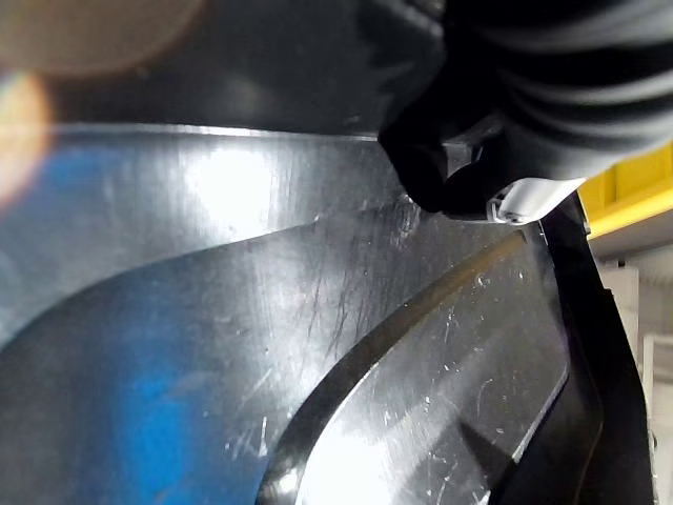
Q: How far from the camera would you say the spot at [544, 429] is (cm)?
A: 13.5
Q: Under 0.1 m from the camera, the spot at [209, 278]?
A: Yes
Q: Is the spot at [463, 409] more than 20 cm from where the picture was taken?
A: No
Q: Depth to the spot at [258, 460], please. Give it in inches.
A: 2.8
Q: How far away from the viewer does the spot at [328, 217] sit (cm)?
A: 9.2
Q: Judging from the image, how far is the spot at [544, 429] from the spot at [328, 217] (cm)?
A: 13.0
